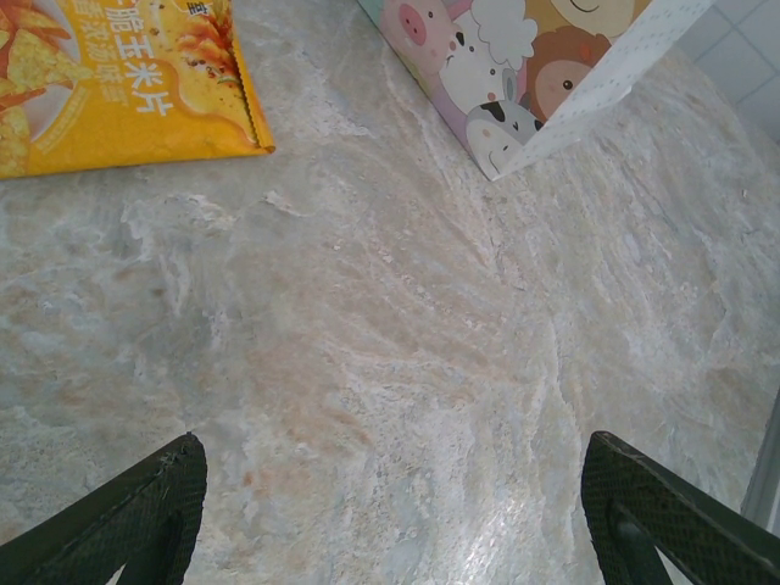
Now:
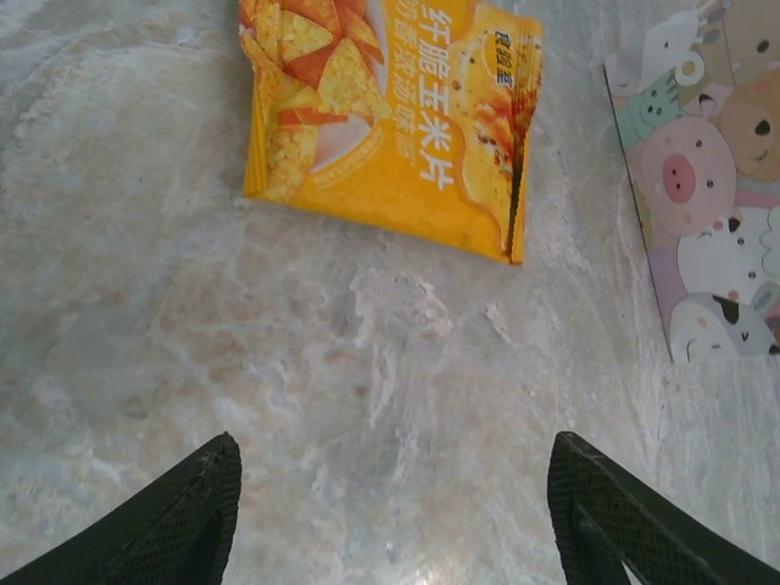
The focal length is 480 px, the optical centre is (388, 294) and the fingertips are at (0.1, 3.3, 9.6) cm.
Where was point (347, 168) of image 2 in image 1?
[64, 127]
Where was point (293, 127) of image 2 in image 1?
out of view
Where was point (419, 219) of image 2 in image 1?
[155, 145]
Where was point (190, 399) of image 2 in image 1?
out of view
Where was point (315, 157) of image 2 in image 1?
[29, 129]
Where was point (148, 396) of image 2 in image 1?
out of view
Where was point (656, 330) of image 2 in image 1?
[462, 160]
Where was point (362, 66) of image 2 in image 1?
[45, 46]
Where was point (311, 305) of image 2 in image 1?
[88, 244]
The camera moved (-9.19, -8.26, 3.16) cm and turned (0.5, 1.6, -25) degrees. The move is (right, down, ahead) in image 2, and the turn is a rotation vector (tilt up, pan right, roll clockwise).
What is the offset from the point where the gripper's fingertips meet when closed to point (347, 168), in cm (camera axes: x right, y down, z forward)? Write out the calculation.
Same point in image 1: (64, 127)
Lens distortion: small
With the camera's turn undone = (64, 127) rotated by (-0.5, -1.6, 25) degrees = (148, 3)
Parallax in x = 148 - 347 = -199 px
Pixels from centre = 148 - 388 = -240 px
Depth = (focal length * move right - pixels from centre * move ahead) / parallax = (480 * (-9.19) - (-240) * 3.16) / (-199) = (-4411.2 - (-758.4)) / (-199) = -3652.8 / (-199) = 18.4 cm
Right of the camera = (x - centre x) * depth / focal length = (347 - 388) * 18.4 / 480 = -1.6 cm
Down from the camera = (y - centre y) * depth / focal length = (168 - 294) * 18.4 / 480 = -4.8 cm
Offset = (right, down, depth) - fingertips = (-1.6, -4.8, 18.4) - (0.1, 3.3, 9.6) = (-1.7, -8.1, 8.8) cm
Between the fingers? no
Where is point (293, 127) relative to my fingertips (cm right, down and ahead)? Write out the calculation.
Same point in image 1: out of view, so can't triangulate
Depth: about 17.1 cm
Right of the camera = (x - centre x) * depth / focal length = (293 - 388) * 17.1 / 480 = -3.4 cm
Down from the camera = (y - centre y) * depth / focal length = (127 - 294) * 17.1 / 480 = -5.9 cm
Offset = (right, down, depth) - fingertips = (-3.4, -5.9, 17.1) - (0.1, 3.3, 9.6) = (-3.5, -9.2, 7.5) cm
Between the fingers? no
